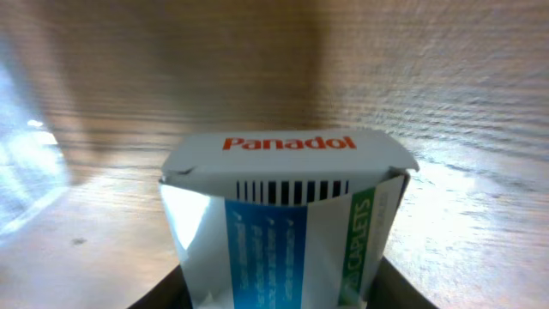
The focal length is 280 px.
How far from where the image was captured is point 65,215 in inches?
6.92

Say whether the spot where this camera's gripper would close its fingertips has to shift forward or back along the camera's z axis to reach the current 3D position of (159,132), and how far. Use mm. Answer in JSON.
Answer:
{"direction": "forward", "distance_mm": 33}

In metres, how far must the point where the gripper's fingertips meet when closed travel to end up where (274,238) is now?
0.042

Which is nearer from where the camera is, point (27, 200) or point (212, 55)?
point (212, 55)

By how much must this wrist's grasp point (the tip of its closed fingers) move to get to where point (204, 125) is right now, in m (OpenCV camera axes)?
(-0.029, -0.047, 0.026)

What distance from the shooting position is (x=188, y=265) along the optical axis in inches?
2.47

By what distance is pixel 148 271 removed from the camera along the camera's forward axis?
0.191 m

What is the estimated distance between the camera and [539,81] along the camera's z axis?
88mm

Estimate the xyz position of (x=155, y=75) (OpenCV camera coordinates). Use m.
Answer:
(-0.047, -0.032, 0.113)

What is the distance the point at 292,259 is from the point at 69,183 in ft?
0.514

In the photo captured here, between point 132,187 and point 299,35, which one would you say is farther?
point 132,187

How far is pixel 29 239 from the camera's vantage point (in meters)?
0.201

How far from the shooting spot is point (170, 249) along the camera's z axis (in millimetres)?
172

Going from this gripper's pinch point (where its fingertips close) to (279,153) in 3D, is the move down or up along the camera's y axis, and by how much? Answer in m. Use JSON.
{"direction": "up", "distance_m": 0.035}

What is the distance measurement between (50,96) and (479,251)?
0.695 feet

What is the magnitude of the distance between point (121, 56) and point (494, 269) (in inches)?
7.54

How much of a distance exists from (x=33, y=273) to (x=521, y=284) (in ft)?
1.088

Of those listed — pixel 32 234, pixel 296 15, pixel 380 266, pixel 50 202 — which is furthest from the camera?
pixel 32 234

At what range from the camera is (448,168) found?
0.357 feet

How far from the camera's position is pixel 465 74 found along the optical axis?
90 millimetres

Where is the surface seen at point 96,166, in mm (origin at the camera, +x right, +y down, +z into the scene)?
(-93, 7, 147)

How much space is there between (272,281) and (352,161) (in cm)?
3.1

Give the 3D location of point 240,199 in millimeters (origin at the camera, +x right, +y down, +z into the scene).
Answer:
(-6, 9, 54)

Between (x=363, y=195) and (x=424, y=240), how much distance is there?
98 millimetres

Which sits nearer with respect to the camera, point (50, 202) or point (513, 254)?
point (513, 254)

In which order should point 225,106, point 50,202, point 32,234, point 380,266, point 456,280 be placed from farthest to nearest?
1. point 32,234
2. point 50,202
3. point 456,280
4. point 225,106
5. point 380,266

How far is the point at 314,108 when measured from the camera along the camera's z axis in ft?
0.351
